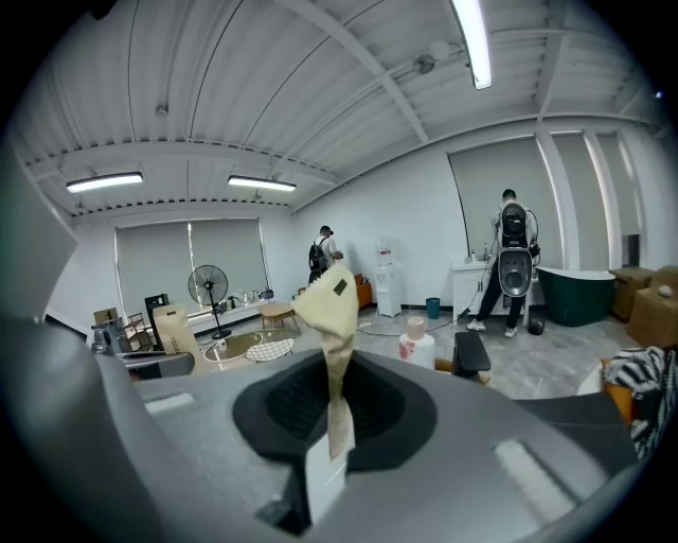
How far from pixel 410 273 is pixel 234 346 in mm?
2745

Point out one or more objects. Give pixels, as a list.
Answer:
- paper-wrapped toothbrush [329,309]

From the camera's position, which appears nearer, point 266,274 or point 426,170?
point 426,170

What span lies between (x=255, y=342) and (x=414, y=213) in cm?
290.3

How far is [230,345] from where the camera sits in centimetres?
128.6

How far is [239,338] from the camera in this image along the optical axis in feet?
4.677

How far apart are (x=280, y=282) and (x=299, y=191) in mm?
2513

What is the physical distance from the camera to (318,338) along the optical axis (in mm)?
2279

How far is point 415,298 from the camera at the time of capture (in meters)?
2.679

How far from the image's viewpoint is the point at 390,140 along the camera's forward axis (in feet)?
7.059

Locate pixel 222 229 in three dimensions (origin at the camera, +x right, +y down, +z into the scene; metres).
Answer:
(-2.887, -1.042, 3.363)

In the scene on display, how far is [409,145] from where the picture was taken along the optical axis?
6.910 ft

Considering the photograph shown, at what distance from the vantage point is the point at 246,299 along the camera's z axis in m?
3.612

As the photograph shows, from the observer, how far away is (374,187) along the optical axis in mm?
2868

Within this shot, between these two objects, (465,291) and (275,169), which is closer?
(465,291)

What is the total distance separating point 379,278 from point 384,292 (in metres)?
0.244

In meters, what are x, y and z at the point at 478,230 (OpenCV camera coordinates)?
(2.103, -0.626, 1.942)

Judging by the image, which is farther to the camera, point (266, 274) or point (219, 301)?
point (266, 274)
